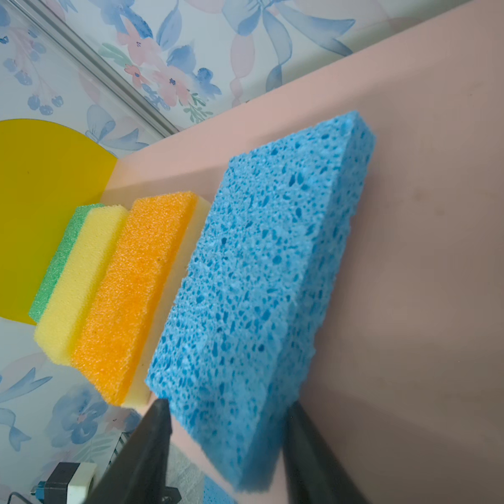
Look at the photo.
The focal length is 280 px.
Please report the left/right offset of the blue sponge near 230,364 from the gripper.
right: 3mm
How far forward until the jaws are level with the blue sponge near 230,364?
8mm
